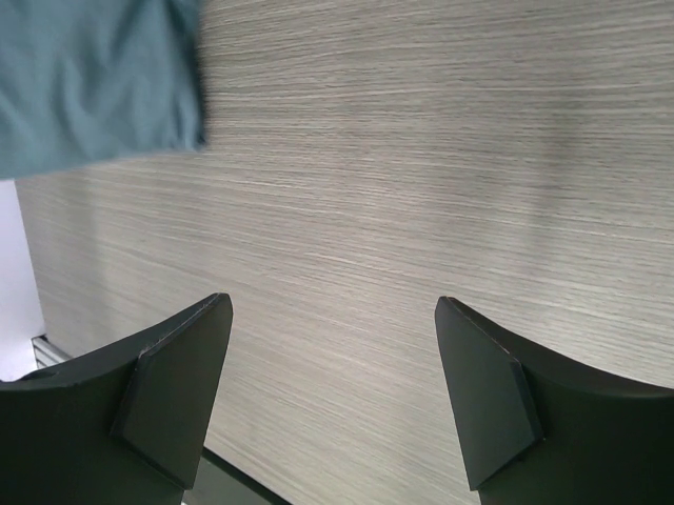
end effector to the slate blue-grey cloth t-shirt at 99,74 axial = 31.3 centimeters
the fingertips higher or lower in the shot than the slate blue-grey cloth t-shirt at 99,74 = lower
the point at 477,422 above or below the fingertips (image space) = below
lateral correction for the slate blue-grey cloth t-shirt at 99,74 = left by 23.6 centimeters
